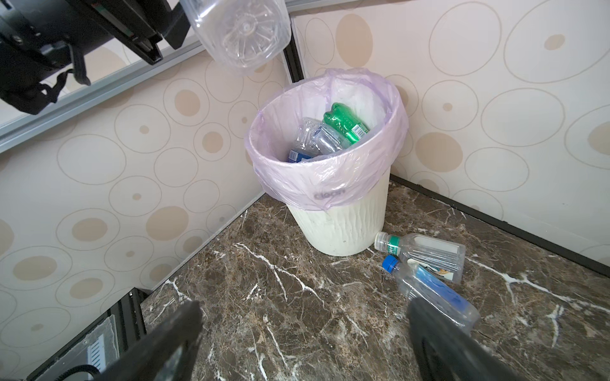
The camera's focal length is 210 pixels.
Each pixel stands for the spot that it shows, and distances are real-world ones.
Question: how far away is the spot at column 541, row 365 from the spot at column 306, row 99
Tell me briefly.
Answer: ~23.0 inches

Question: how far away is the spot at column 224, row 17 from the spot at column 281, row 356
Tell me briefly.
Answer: ~19.3 inches

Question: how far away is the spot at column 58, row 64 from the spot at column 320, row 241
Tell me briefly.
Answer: ~17.1 inches

